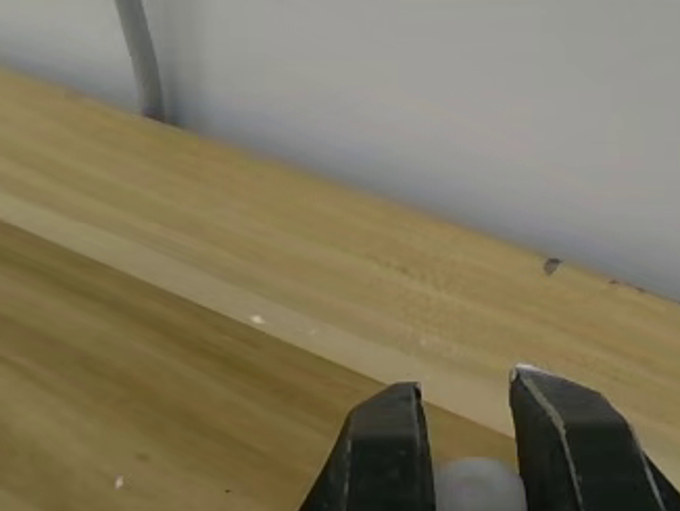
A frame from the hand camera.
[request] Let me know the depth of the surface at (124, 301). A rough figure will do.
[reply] 19 cm.
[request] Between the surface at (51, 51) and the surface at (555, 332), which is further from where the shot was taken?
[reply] The surface at (51, 51).
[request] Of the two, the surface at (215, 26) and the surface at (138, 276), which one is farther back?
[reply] The surface at (215, 26).
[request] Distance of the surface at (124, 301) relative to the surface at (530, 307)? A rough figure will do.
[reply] 9 cm.
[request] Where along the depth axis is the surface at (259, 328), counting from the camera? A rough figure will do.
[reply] 18 cm.
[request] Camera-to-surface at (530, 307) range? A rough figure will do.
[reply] 18 cm.
